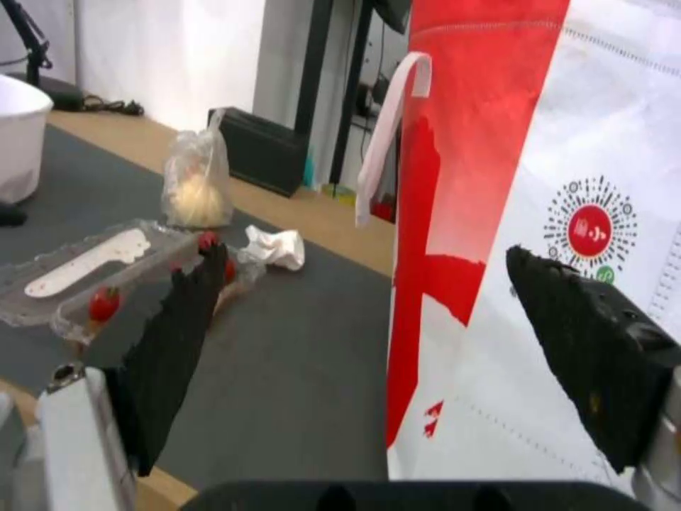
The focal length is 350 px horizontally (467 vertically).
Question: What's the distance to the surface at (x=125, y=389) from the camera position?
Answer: About 68 millimeters

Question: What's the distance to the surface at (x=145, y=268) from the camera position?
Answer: About 358 millimeters

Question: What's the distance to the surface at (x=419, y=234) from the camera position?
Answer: About 253 millimeters

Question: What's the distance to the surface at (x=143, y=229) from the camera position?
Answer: About 458 millimeters

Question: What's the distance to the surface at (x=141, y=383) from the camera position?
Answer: About 73 millimeters

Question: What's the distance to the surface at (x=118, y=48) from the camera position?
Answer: About 957 millimeters

